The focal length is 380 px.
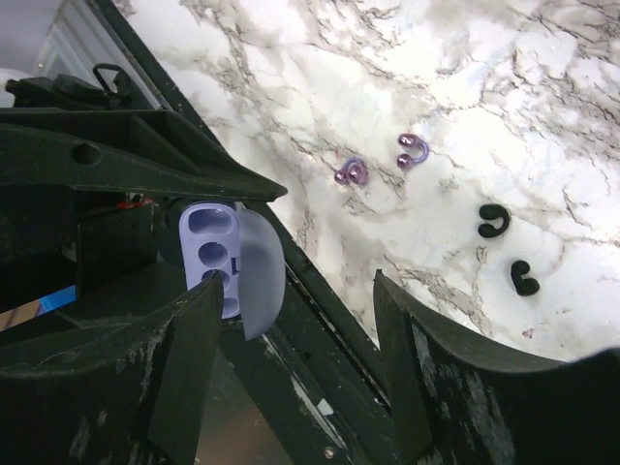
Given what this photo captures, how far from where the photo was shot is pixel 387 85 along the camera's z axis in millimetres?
336

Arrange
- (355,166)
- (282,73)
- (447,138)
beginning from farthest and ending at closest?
(282,73)
(355,166)
(447,138)

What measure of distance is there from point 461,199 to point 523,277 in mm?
76

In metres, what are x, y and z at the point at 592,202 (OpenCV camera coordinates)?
(0.199, -0.022, 0.267)

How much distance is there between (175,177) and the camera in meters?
0.15

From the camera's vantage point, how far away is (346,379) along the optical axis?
36.3 cm

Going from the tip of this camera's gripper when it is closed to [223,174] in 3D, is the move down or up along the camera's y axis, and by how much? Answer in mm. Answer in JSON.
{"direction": "up", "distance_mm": 46}

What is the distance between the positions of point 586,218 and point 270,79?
310 millimetres

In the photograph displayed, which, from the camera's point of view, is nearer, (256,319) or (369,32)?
(256,319)

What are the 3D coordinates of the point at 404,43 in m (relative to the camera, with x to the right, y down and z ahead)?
(0.080, -0.167, 0.329)

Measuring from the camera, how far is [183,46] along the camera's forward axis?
45.5cm

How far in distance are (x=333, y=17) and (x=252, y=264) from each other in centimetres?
29.5

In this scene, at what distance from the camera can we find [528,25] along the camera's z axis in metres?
0.28

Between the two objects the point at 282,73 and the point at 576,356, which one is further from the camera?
the point at 282,73

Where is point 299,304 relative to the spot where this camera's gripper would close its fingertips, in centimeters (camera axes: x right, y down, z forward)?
(-0.7, 5.1, 23.7)

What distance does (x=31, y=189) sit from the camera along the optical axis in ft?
0.50

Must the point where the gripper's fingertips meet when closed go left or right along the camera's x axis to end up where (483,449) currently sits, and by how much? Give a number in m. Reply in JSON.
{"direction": "right", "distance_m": 0.033}

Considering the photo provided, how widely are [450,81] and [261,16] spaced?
8.57 inches

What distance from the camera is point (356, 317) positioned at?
1.165ft

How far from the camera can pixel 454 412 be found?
0.212 ft

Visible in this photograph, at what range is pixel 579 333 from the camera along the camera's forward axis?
0.893 feet

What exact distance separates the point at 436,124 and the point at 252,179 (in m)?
0.20

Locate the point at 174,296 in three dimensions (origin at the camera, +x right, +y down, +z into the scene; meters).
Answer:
(-0.073, 0.033, 0.200)

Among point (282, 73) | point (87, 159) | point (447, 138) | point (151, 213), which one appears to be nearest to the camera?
point (87, 159)

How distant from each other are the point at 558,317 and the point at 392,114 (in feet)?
0.68

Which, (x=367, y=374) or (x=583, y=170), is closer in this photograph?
(x=583, y=170)

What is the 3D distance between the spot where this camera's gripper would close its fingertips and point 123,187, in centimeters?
7.8
